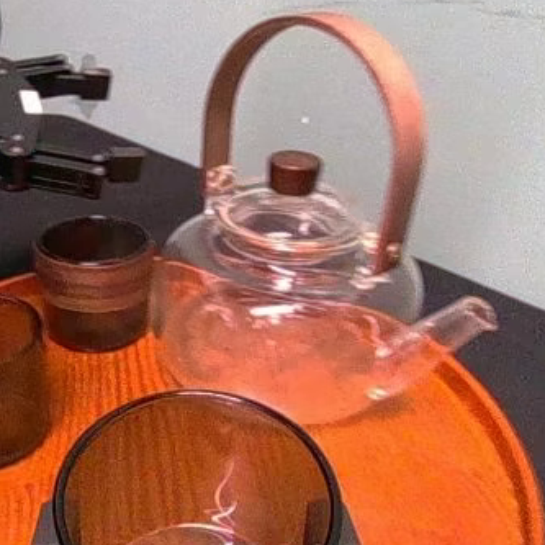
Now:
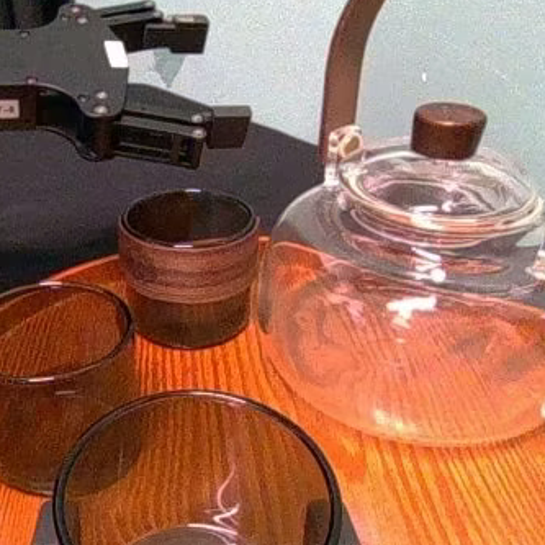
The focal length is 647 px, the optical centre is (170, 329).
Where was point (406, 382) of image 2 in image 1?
[273, 375]
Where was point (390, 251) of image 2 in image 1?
[254, 268]
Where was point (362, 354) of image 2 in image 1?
[231, 351]
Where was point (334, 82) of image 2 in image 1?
[212, 130]
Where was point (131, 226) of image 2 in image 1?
[45, 247]
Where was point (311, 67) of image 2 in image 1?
hidden
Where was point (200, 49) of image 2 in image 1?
[104, 96]
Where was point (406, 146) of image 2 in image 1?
[265, 184]
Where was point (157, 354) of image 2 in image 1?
[69, 356]
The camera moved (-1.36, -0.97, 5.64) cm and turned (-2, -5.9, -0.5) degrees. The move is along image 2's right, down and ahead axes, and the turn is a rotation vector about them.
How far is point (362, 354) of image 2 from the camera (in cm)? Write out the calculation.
Match in image 1: (231, 351)
Lens distortion: small
Corrected for the turn = (231, 351) rotated by (2, 5.9, 0.5) degrees = (299, 329)
Shift in x = 299 - 362 = -63 px
Pixels from centre = 299 - 170 = 129 px
Depth = (focal length × move right - pixels from centre × move ahead) / shift = (647 × (-1.36) - 129 × 5.64) / (-63) = (-879.92 - 727.56) / (-63) = -1607.48 / (-63) = 25.5 cm
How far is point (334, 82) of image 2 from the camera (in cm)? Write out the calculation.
Match in image 1: (212, 130)
Lens distortion: small
Corrected for the turn = (212, 130) rotated by (2, 5.9, 0.5) degrees = (282, 103)
Shift in x = 282 - 334 = -52 px
Pixels from centre = 282 - 170 = 112 px
Depth = (focal length × move right - pixels from centre × move ahead) / shift = (647 × (-1.36) - 112 × 5.64) / (-52) = (-879.92 - 631.68) / (-52) = -1511.6 / (-52) = 29.1 cm
